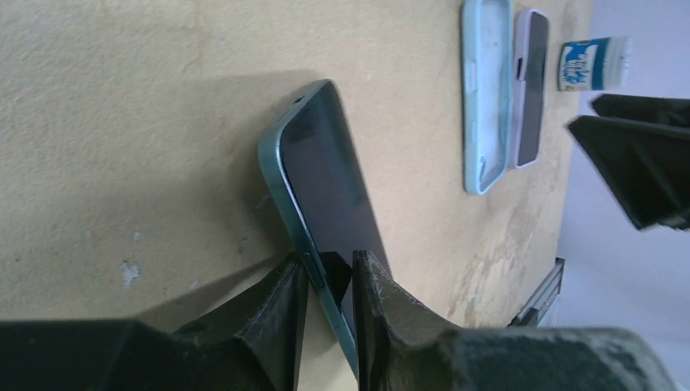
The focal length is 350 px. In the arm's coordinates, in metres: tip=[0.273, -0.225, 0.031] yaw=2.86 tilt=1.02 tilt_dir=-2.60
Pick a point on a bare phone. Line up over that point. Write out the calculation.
Bare phone: pixel (307, 156)
Spot straight below the gripper: (331, 258)
Error right in the picture ≈ -0.014 m
Error up in the picture ≈ 0.044 m
Picture right, in the arm's axes = (cos(yaw), sin(yaw)) = (cos(2.86), sin(2.86)) = (-0.961, 0.278)
Picture up, in the arm's axes = (-sin(yaw), cos(yaw)) = (-0.278, -0.961)
Move = error right × picture right + error up × picture up = -0.014 × (-0.961, 0.278) + 0.044 × (-0.278, -0.961) = (0.001, -0.046) m
Target = tip + move = (0.273, -0.225) + (0.001, -0.046) = (0.274, -0.271) m
Distance to move = √(0.001² + (-0.046)²) = 0.046 m
Lined up already (within 0.02 m)? 0.046 ≥ 0.02, so no
